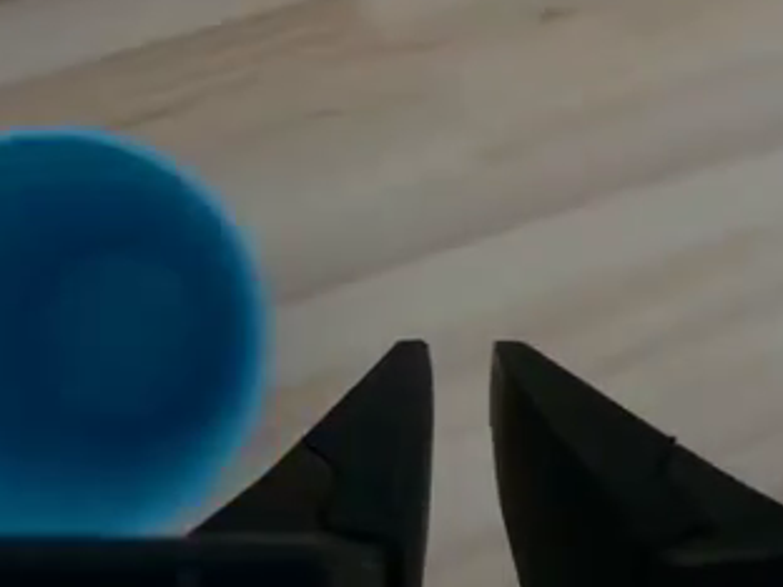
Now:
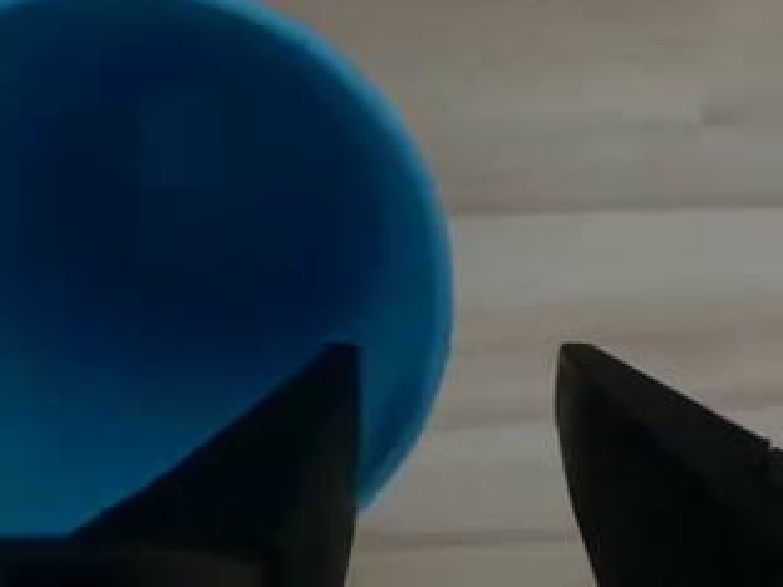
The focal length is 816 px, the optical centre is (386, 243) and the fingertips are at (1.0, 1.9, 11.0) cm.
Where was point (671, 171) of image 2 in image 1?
[466, 207]
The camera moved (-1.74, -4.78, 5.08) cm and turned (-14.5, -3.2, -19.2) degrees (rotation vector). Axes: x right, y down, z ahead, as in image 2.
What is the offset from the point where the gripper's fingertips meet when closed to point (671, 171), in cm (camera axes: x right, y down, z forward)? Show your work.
Match in image 1: (466, 207)
Lens distortion: small
Corrected for the turn = (466, 207) rotated by (14.5, 3.2, 19.2) degrees = (559, 34)
Shift in y = 34 - 171 = -137 px
Pixels from centre = 34 - 243 = -209 px
Depth = (focal length * move down - pixels from centre * move ahead) / shift = (816 * (-4.78) - (-209) * 5.08) / (-137) = (-3900.48 - (-1061.72)) / (-137) = -2838.76 / (-137) = 20.7 cm
Right of the camera = (x - centre x) * depth / focal length = (671 - 386) * 20.7 / 816 = 7.2 cm
Down from the camera = (y - centre y) * depth / focal length = (171 - 243) * 20.7 / 816 = -1.8 cm
Offset = (right, down, depth) - fingertips = (7.2, -1.8, 20.7) - (1.0, 1.9, 11.0) = (6.2, -3.7, 9.7) cm
Between the fingers? no
